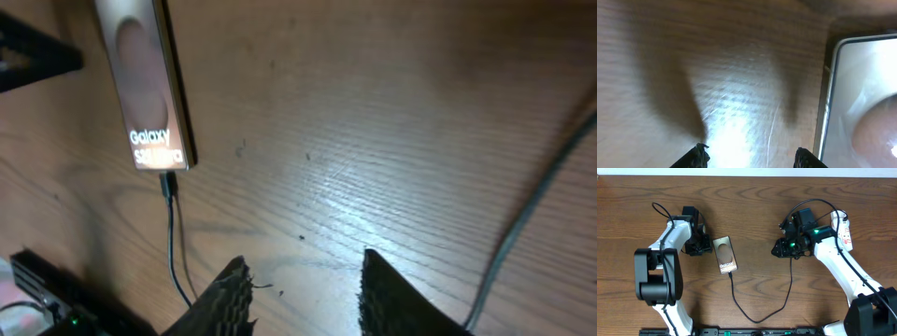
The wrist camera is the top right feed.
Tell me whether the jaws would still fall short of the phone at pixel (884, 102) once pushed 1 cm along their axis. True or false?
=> true
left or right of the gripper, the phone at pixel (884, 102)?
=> right
